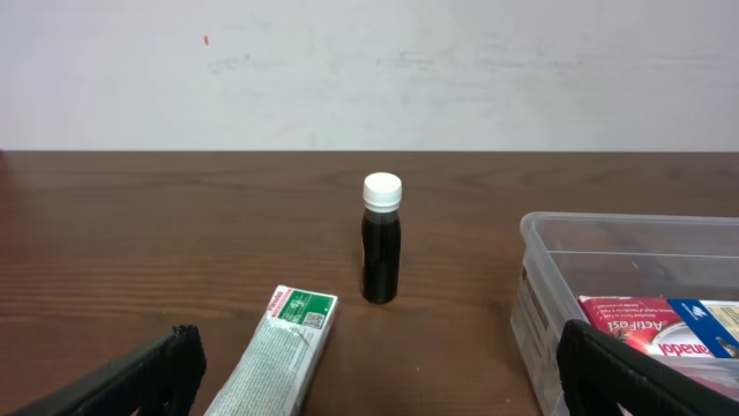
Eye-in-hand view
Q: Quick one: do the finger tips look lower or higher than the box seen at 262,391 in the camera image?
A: Higher.
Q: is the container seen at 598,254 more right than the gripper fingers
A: Yes.
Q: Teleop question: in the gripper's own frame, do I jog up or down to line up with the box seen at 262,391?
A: Down.
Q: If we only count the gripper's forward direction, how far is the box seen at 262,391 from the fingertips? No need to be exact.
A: About 9 cm.
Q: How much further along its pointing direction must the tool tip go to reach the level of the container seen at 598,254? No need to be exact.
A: About 18 cm.
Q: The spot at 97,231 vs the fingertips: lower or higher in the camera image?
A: Higher.
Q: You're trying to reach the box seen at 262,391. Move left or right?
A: Left.
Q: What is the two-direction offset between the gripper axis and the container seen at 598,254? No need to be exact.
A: 18 cm right, then 9 cm down.
